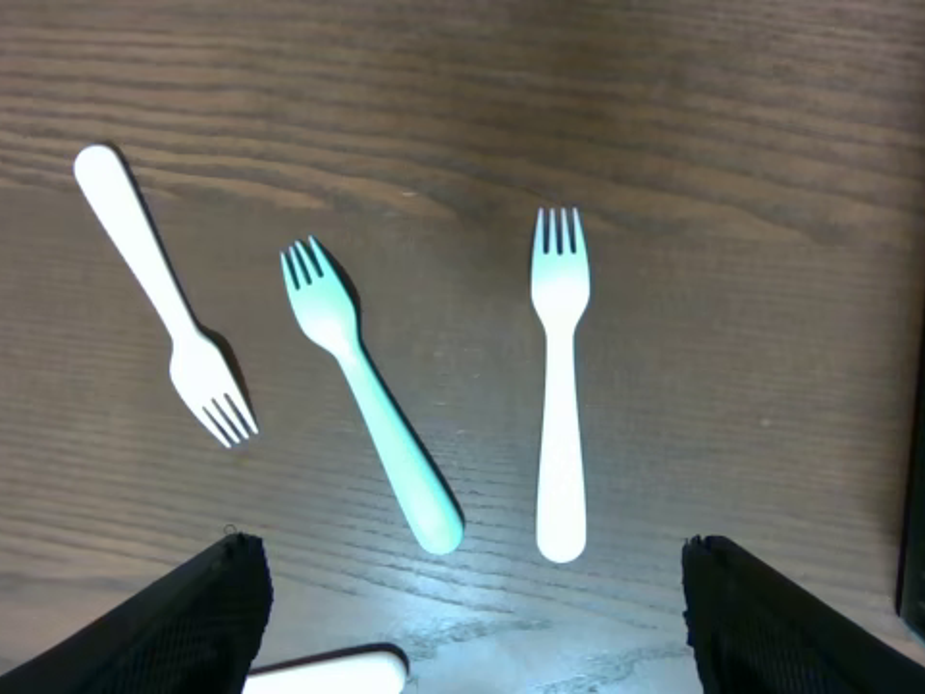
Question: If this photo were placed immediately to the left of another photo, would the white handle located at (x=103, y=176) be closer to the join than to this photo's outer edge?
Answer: no

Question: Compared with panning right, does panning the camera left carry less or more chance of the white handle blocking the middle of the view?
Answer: more

